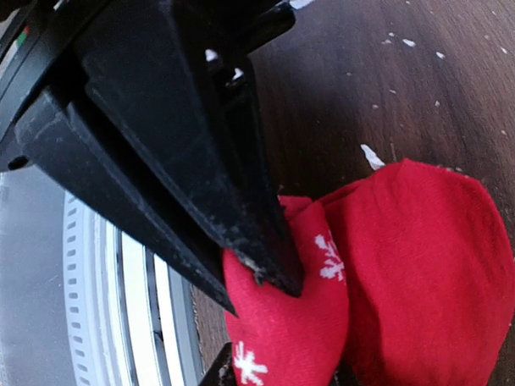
For a grab at the centre of this view, which way should the robot correct to get the red fabric near <418, 232>, right or left?
(A) right
(B) left
(A) right
In the camera image, with column numbers increasing leftward, does the white strip near <179, 383> have a smaller or larger column number than the gripper?
(A) smaller
(B) larger
(B) larger
